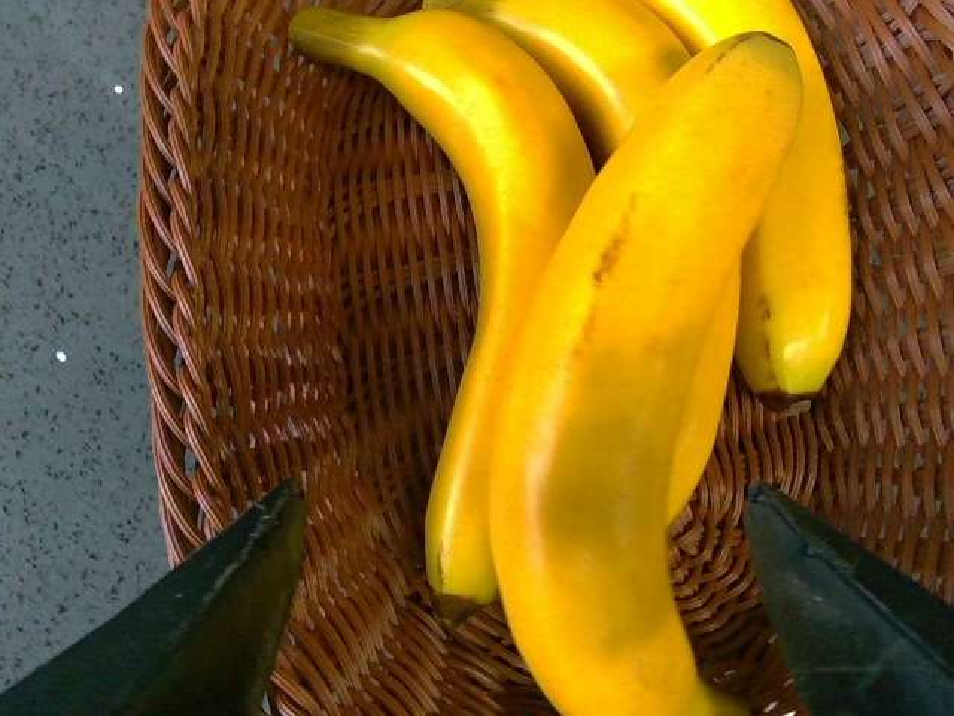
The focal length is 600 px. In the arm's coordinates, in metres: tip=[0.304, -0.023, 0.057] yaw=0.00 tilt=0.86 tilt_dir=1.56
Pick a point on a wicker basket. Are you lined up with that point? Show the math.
Wicker basket: pixel (309, 275)
Spot straight below the gripper: (510, 512)
Offset right in the picture ≈ -0.062 m
Offset up in the picture ≈ 0.077 m
Picture right, in the arm's axes = (cos(yaw), sin(yaw)) = (cos(0.00), sin(0.00)) = (1.000, 0.000)
Picture up, in the arm's axes = (-sin(yaw), cos(yaw)) = (0.000, 1.000)
Move = offset right × picture right + offset up × picture up = -0.062 × (1.000, 0.000) + 0.077 × (0.000, 1.000) = (-0.062, 0.077) m
Target = tip + move = (0.304, -0.023) + (-0.062, 0.077) = (0.242, 0.054) m
Distance to move = √((-0.062)² + 0.077²) = 0.099 m
Lined up (within 0.02 m)? 0.099 ≥ 0.02, so no
